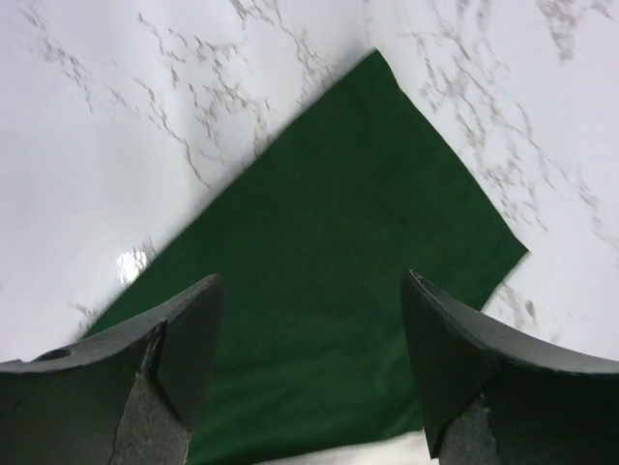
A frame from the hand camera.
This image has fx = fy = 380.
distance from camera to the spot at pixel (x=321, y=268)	242 mm
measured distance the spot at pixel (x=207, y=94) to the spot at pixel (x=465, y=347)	192 mm
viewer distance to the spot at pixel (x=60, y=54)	194 mm
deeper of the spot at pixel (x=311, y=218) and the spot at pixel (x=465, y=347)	the spot at pixel (x=311, y=218)
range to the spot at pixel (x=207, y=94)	215 mm
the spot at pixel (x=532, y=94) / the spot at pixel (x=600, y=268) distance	154 mm
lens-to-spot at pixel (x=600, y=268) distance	305 mm
